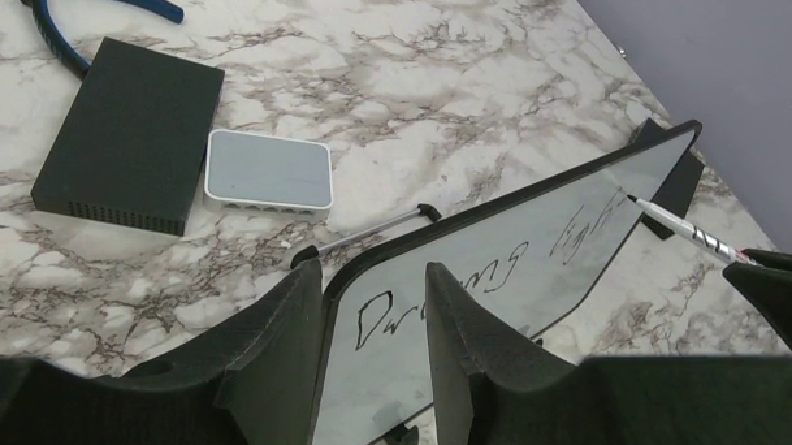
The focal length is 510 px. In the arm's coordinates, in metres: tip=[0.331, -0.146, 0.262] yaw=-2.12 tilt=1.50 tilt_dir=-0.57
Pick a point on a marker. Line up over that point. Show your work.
Marker: pixel (731, 255)
Going straight down, the gripper lands at: (251, 437)
Error right in the picture ~ 0.246 m
Error up in the picture ~ 0.085 m
Picture right, in the arm's axes = (cos(yaw), sin(yaw)) = (cos(-2.12), sin(-2.12)) = (-0.522, -0.853)
Picture up, in the arm's axes = (-sin(yaw), cos(yaw)) = (0.853, -0.522)
Move = error right * picture right + error up * picture up = 0.246 * (-0.522, -0.853) + 0.085 * (0.853, -0.522) = (-0.056, -0.254) m
Goal = tip + move = (0.331, -0.146) + (-0.056, -0.254) = (0.275, -0.400) m
Length of the move = sqrt((-0.056)**2 + (-0.254)**2) = 0.260 m
Lined up before moving (within 0.02 m)? 0.260 >= 0.02, so no
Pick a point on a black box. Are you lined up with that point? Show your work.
Black box: pixel (124, 160)
Going straight down, the gripper lands at: (251, 437)
Error right in the picture ~ -0.126 m
Error up in the picture ~ 0.174 m
Picture right, in the arm's axes = (cos(yaw), sin(yaw)) = (cos(-2.12), sin(-2.12)) = (-0.522, -0.853)
Picture up, in the arm's axes = (-sin(yaw), cos(yaw)) = (0.853, -0.522)
Move = error right * picture right + error up * picture up = -0.126 * (-0.522, -0.853) + 0.174 * (0.853, -0.522) = (0.214, 0.017) m
Goal = tip + move = (0.331, -0.146) + (0.214, 0.017) = (0.545, -0.129) m
Length of the move = sqrt(0.214**2 + 0.017**2) = 0.215 m
Lined up (within 0.02 m)? 0.215 >= 0.02, so no
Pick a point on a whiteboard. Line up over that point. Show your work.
Whiteboard: pixel (528, 251)
Going straight down, the gripper lands at: (251, 437)
Error right in the picture ~ 0.117 m
Error up in the picture ~ 0.076 m
Picture right, in the arm's axes = (cos(yaw), sin(yaw)) = (cos(-2.12), sin(-2.12)) = (-0.522, -0.853)
Picture up, in the arm's axes = (-sin(yaw), cos(yaw)) = (0.853, -0.522)
Move = error right * picture right + error up * picture up = 0.117 * (-0.522, -0.853) + 0.076 * (0.853, -0.522) = (0.004, -0.139) m
Goal = tip + move = (0.331, -0.146) + (0.004, -0.139) = (0.335, -0.285) m
Length of the move = sqrt(0.004**2 + (-0.139)**2) = 0.139 m
Lined up before moving (within 0.02 m)? 0.139 >= 0.02, so no
